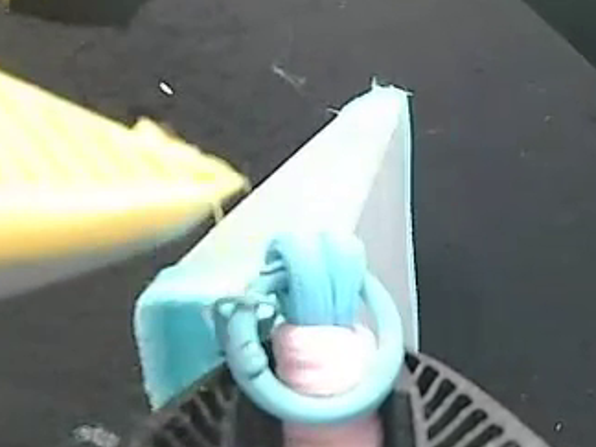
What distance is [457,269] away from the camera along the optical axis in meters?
0.362

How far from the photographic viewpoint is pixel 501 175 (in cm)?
39.9

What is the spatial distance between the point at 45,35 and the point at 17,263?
13.44 inches

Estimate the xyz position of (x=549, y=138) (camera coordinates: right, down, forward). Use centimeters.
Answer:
(12.9, -4.4, 41.9)

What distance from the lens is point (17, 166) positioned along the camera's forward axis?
80 millimetres

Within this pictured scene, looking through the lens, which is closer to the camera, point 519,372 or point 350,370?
point 350,370

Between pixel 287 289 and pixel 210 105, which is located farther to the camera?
pixel 210 105

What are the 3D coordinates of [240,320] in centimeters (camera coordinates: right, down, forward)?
(-0.8, 1.4, 11.8)

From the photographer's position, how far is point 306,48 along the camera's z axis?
425 millimetres

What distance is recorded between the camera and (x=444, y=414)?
0.354ft

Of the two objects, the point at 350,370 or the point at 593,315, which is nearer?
the point at 350,370

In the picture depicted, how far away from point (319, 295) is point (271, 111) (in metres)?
0.285

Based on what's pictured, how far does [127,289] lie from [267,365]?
0.221 m

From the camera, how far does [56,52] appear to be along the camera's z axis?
39.2 cm

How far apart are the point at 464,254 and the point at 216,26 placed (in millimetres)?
169

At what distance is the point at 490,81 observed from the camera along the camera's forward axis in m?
0.436

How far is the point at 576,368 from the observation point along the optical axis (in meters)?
0.343

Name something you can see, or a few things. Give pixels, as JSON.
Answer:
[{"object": "blue ring", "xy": [328, 344]}]
